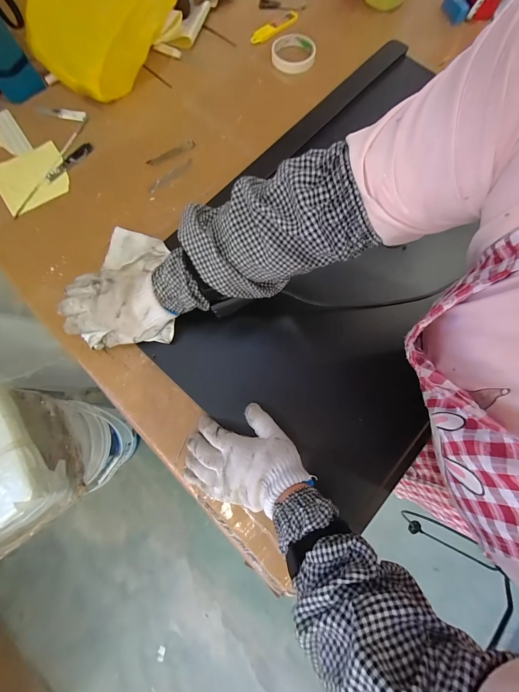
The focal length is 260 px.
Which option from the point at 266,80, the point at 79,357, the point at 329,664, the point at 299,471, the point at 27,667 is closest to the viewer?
the point at 329,664

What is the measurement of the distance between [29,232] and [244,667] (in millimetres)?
1739

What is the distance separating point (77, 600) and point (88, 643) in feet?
0.480

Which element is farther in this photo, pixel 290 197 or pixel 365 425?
pixel 365 425

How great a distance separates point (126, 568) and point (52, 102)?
149.3cm

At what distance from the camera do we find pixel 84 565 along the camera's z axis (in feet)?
3.490

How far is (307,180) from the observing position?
0.215 meters

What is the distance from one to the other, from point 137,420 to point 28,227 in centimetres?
39.1

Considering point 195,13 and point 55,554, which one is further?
point 55,554

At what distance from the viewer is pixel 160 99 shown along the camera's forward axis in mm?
526

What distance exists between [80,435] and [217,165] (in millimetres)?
787

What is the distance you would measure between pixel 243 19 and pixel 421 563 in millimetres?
1875

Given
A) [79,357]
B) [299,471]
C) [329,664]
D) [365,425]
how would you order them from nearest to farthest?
[329,664] < [299,471] < [79,357] < [365,425]

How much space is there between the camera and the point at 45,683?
3.032ft

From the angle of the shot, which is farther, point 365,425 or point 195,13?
point 195,13

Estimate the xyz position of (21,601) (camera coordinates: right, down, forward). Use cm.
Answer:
(-90.8, 97.3, 98.8)

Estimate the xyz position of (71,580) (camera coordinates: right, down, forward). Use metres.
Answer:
(-0.769, 0.956, 1.058)

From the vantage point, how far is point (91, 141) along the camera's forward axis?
1.613ft

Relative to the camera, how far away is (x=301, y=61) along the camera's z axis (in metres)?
0.548

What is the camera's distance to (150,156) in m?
0.488

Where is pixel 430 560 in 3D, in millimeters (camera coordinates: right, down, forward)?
(715, 893, 1081)

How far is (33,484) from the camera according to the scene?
535mm

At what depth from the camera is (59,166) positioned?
47.7 centimetres
